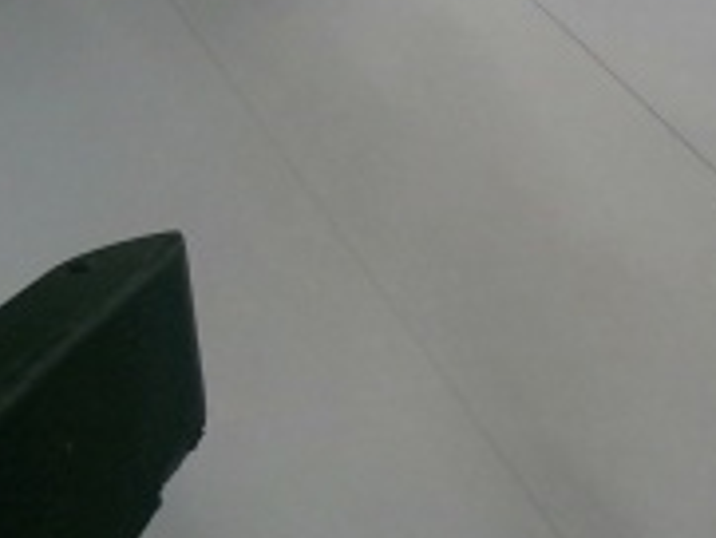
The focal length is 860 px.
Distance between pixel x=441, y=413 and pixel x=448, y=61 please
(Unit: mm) ~111 mm
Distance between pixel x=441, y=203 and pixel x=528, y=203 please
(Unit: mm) ~24 mm
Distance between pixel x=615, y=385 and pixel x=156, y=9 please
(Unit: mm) ~196 mm
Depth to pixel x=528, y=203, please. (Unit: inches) ~9.1 in
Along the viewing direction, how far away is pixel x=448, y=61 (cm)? ~26.0 cm
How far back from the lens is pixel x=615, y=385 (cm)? ~20.1 cm
